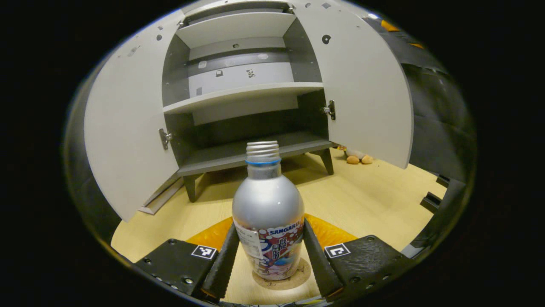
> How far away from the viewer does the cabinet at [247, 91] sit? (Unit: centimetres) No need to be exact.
29 cm
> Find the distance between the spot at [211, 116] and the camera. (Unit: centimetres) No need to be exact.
49 cm
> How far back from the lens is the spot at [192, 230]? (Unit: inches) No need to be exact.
10 in
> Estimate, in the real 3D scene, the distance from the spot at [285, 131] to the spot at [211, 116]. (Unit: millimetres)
310 mm
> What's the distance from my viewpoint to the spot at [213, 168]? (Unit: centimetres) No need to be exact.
31 cm
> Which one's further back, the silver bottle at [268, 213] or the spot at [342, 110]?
the spot at [342, 110]
